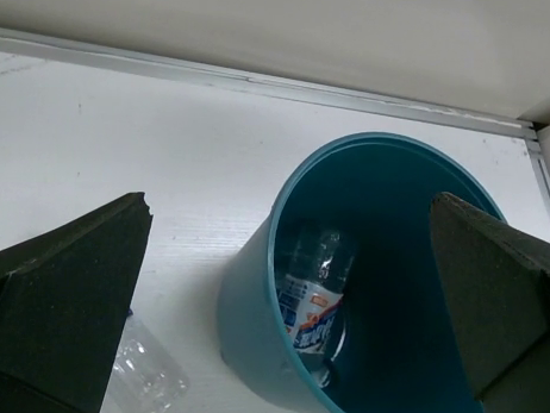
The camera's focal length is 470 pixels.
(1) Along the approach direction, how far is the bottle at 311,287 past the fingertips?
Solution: About 126 millimeters
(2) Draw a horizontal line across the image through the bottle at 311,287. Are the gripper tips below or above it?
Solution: Above
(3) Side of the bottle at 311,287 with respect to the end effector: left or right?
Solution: Right
